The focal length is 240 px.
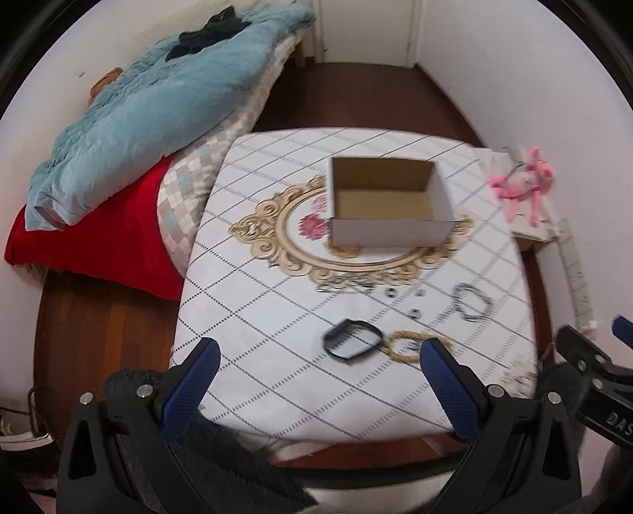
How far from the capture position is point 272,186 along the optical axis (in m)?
0.404

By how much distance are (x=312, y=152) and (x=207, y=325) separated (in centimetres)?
36.0

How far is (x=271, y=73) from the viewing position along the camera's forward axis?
682 millimetres

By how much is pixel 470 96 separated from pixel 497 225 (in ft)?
4.116

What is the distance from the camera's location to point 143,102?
1.048 ft

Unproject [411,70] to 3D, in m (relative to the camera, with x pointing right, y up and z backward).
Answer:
(0.841, 1.801, -1.536)

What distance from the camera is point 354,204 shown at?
0.377 metres

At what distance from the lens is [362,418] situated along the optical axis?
0.255m

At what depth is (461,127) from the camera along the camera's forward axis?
3.776ft

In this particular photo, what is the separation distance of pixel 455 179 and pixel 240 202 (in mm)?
407

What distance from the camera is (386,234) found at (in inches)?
12.38

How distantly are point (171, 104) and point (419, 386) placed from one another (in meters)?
0.659

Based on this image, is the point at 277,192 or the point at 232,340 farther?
the point at 277,192

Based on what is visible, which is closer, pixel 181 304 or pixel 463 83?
pixel 181 304

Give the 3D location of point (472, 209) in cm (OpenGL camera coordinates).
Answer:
(27.9, 10.7, -36.8)

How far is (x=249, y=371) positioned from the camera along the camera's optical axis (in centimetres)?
28.5

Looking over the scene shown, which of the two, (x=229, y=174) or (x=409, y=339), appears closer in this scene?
(x=409, y=339)

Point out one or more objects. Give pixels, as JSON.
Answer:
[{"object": "red cover", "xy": [91, 237]}]
